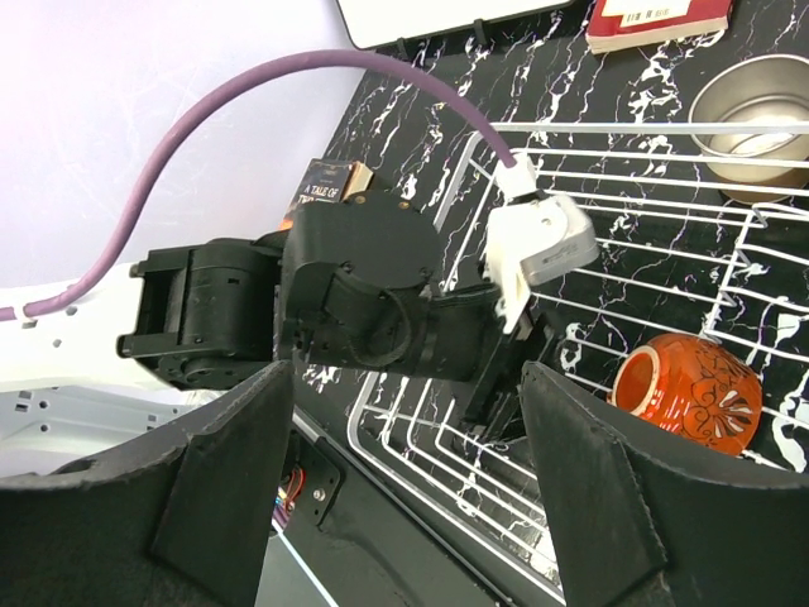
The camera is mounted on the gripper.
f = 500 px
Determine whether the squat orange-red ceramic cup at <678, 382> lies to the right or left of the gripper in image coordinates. Right.
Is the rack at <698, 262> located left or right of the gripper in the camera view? Right.
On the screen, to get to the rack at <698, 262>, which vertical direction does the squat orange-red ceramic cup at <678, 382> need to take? Up.
